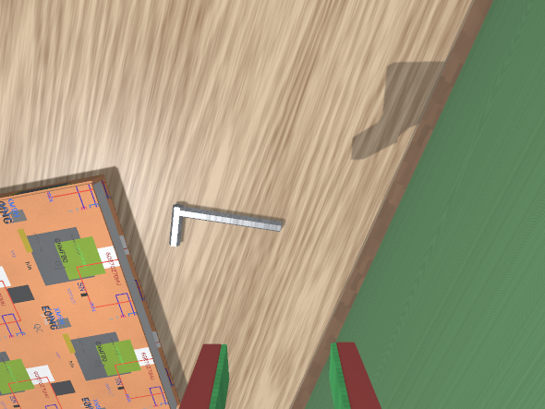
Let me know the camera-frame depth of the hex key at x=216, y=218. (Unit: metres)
It's roughly 0.171 m from the lens.
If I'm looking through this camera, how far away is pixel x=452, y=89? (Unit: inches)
The depth is 32.1 in.
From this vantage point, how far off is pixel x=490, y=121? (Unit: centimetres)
Close to 64.5 cm.
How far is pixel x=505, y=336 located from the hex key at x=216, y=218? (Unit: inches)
Close to 19.0 in.
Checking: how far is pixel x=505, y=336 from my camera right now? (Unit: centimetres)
Looks like 47.8 cm.
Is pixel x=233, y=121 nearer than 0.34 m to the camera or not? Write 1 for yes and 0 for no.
1
